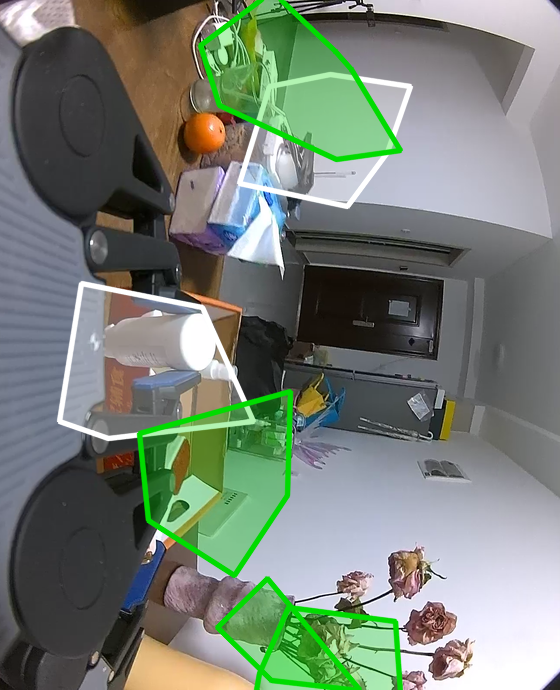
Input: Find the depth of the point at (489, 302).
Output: Roughly 3.74 m
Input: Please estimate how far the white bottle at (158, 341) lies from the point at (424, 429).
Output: Roughly 3.11 m
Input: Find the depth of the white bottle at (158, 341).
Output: Roughly 0.13 m
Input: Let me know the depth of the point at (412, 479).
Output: Roughly 1.86 m
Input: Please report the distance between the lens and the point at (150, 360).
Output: Roughly 0.14 m
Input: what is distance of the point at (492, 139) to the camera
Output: Roughly 2.10 m
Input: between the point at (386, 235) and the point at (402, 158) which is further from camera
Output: The point at (386, 235)
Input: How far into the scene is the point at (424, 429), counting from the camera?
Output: Roughly 2.78 m
